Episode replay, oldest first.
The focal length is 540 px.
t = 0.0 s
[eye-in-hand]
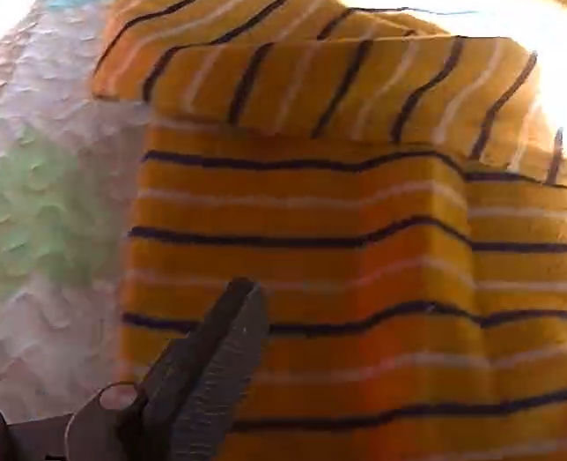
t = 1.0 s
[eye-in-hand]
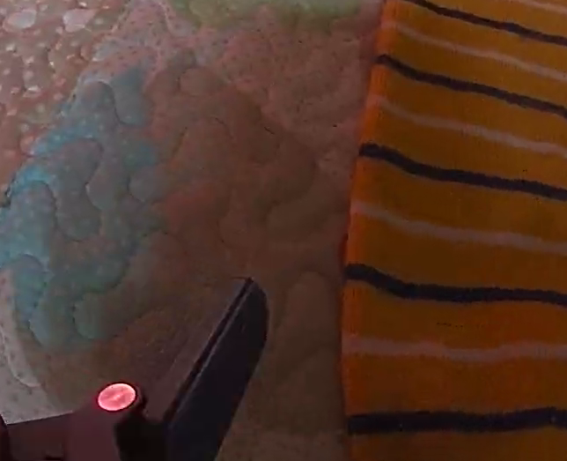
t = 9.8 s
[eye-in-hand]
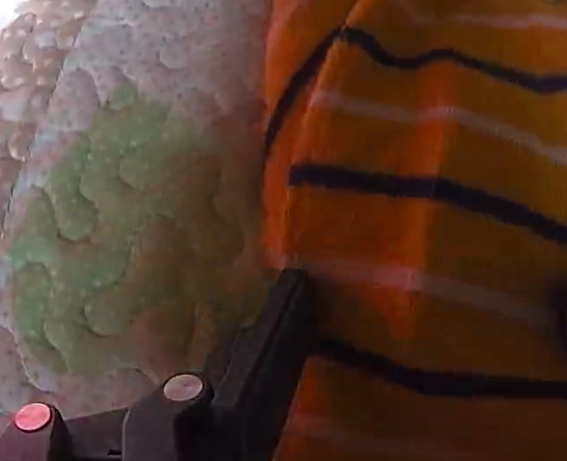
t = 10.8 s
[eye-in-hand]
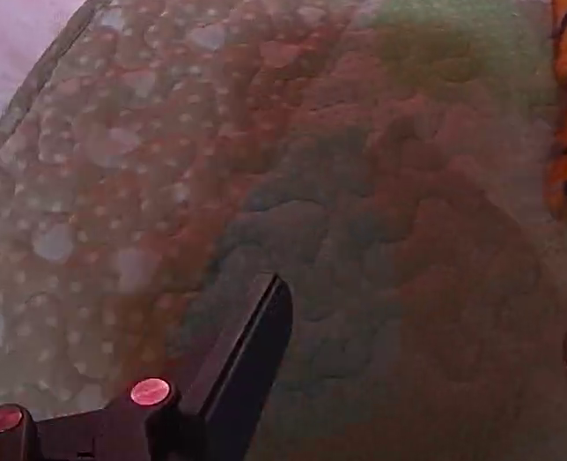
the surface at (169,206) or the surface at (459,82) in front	the surface at (169,206)
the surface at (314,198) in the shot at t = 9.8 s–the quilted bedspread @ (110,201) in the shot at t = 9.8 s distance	71 mm
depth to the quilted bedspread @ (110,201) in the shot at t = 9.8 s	161 mm
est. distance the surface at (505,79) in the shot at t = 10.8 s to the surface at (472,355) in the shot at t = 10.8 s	118 mm
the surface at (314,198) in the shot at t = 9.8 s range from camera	126 mm
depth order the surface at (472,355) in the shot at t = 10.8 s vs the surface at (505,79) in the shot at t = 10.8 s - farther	the surface at (505,79) in the shot at t = 10.8 s
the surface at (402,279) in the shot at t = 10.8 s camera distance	158 mm
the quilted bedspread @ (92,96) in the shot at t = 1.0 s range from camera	184 mm
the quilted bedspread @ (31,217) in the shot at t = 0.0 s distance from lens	249 mm
